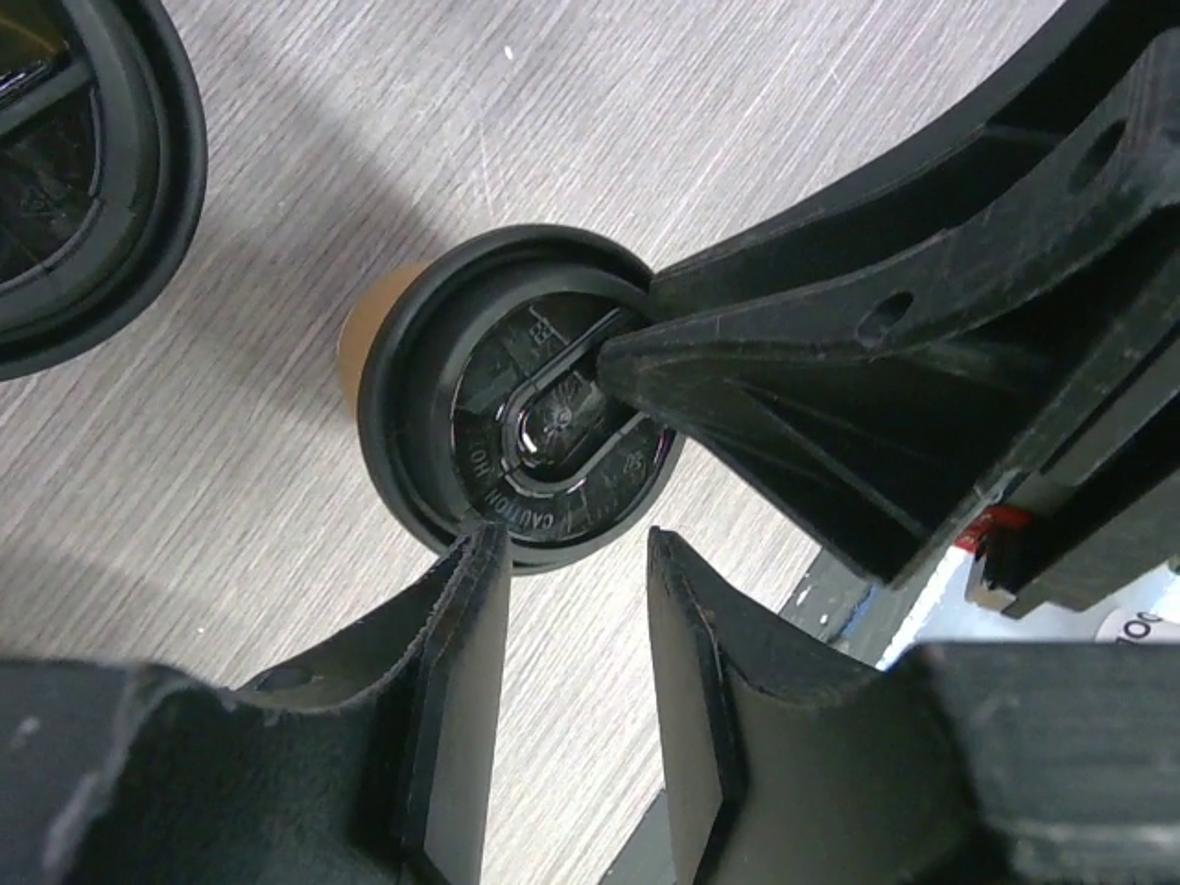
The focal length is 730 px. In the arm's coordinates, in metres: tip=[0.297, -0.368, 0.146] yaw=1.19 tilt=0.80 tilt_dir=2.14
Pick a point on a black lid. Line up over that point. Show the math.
Black lid: at (100, 102)
Spot straight below the gripper: (521, 501)
Gap right in the picture ≈ -0.072 m
Gap up in the picture ≈ 0.078 m
Picture right, in the arm's axes = (cos(yaw), sin(yaw)) = (cos(1.19), sin(1.19)) = (0.372, 0.928)
Picture up, in the arm's axes = (-sin(yaw), cos(yaw)) = (-0.928, 0.372)
Move = gap right × picture right + gap up × picture up = -0.072 × (0.372, 0.928) + 0.078 × (-0.928, 0.372) = (-0.099, -0.038) m
Target = tip + move = (0.297, -0.368) + (-0.099, -0.038) = (0.198, -0.406) m
Distance to move = √((-0.099)² + (-0.038)²) = 0.106 m
Lined up before moving (within 0.02 m)? 0.106 ≥ 0.02, so no
